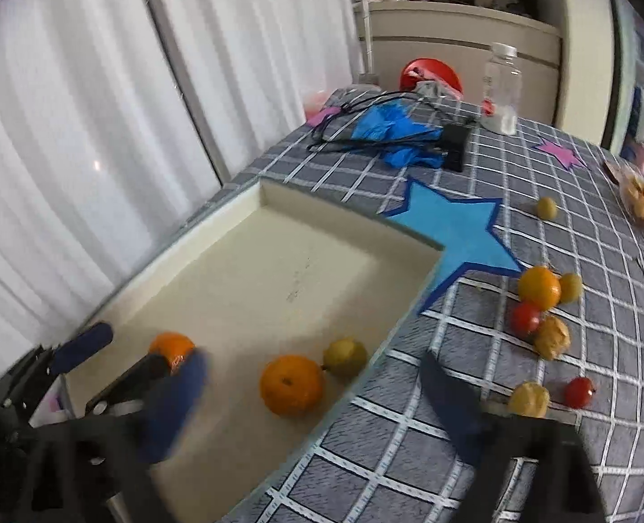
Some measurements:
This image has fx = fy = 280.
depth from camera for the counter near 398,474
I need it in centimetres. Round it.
12 centimetres.

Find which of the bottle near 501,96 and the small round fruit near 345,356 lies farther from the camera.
The bottle.

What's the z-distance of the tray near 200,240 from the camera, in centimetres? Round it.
26 centimetres.

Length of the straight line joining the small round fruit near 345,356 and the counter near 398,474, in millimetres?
80 millimetres.

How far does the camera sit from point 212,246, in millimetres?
268 millimetres.

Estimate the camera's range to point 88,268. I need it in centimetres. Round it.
46 centimetres.

